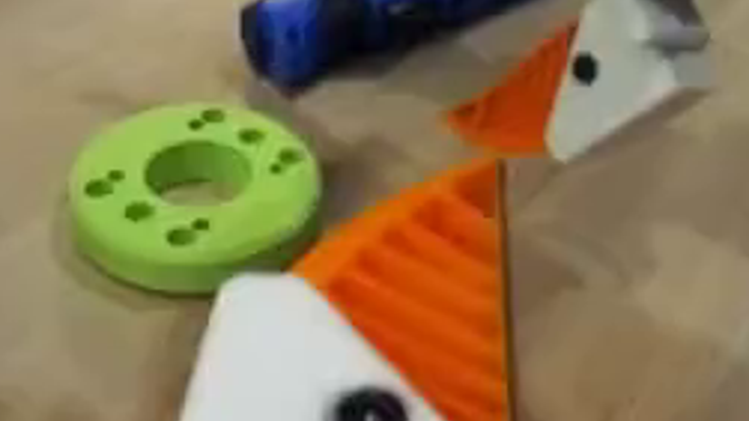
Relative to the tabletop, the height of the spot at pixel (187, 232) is 1.9 centimeters.
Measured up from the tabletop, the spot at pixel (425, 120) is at 0.0 centimeters.
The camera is 28.1 centimeters above the tabletop.
